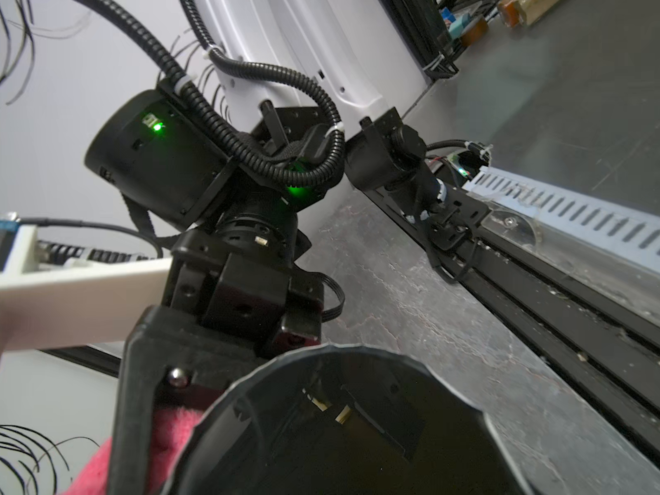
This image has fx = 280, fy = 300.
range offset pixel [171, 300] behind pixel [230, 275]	0.020m
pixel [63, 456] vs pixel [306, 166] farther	Pixel [63, 456]
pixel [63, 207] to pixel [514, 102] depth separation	0.196m
